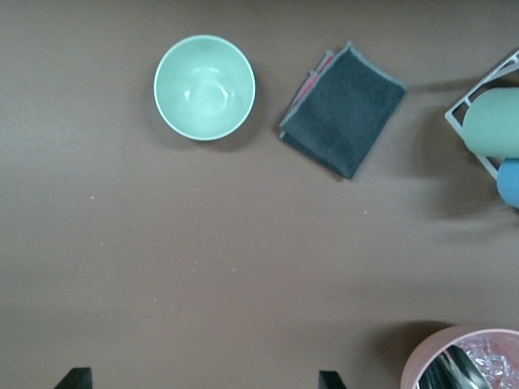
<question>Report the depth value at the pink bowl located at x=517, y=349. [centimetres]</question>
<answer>about 50.1 cm</answer>
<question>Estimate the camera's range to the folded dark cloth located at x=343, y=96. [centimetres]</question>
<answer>about 49.2 cm</answer>
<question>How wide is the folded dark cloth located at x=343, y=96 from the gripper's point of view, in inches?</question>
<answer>about 4.7 in</answer>
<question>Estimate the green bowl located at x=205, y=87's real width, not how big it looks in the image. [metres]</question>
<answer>about 0.122 m</answer>
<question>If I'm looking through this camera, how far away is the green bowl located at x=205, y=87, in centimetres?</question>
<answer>about 49.4 cm</answer>
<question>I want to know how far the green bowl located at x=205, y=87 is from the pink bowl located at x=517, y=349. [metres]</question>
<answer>about 0.533 m</answer>
